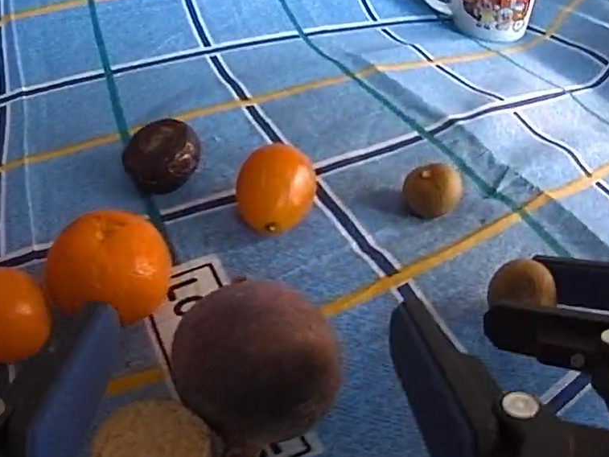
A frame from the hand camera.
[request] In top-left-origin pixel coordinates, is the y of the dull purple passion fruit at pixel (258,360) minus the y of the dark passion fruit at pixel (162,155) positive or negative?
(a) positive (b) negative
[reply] a
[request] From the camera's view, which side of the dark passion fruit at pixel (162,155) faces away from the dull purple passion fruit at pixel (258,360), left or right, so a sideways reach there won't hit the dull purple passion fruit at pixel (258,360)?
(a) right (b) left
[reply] b
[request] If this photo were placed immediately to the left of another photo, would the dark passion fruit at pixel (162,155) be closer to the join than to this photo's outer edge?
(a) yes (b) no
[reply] b
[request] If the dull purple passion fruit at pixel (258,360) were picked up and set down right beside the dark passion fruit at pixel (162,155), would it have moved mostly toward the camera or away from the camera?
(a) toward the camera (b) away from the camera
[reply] b
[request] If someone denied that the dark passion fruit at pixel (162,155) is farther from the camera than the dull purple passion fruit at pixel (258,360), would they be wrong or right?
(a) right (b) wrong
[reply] b
